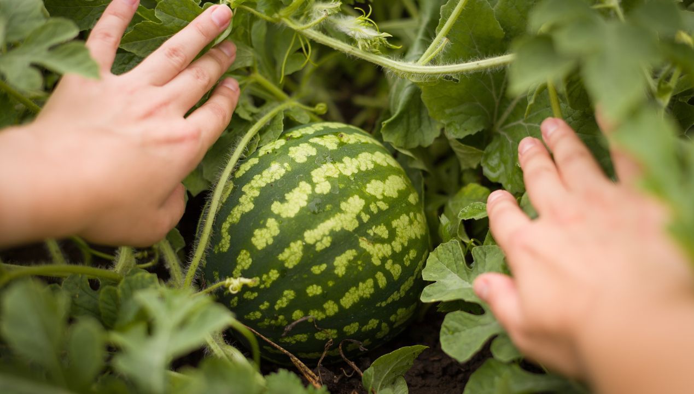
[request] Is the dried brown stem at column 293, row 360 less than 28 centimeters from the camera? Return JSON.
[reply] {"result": false}
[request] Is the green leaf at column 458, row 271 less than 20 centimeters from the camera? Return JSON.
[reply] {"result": false}
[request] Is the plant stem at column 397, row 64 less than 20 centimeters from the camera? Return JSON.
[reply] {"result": false}
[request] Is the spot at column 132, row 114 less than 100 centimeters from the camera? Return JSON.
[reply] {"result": true}
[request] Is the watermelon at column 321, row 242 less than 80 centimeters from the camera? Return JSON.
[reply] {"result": true}
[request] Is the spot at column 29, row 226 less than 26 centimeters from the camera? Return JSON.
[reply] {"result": false}
